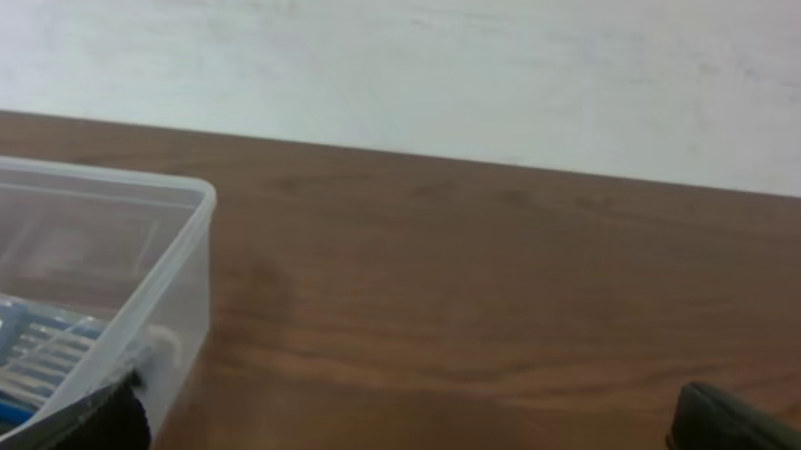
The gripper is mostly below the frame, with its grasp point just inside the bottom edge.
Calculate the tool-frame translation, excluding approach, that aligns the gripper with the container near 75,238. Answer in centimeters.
20.3 centimeters to the left and 7.4 centimeters down
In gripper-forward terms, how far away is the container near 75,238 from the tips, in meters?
0.228 meters
